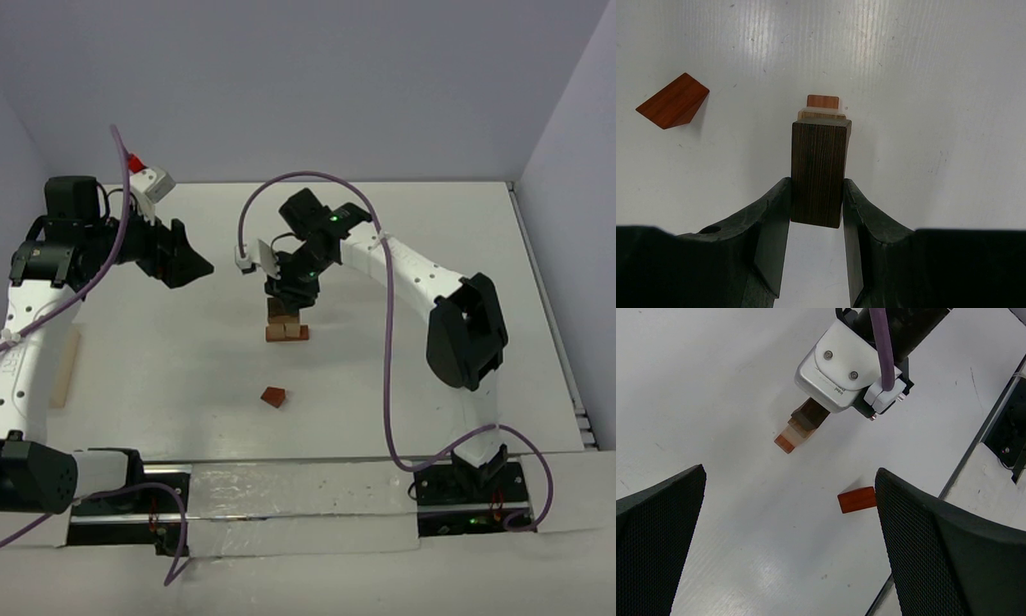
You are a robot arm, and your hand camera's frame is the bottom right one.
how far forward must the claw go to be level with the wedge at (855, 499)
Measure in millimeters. 129
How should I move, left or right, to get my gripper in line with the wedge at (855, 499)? right
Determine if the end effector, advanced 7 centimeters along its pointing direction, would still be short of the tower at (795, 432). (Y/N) Y
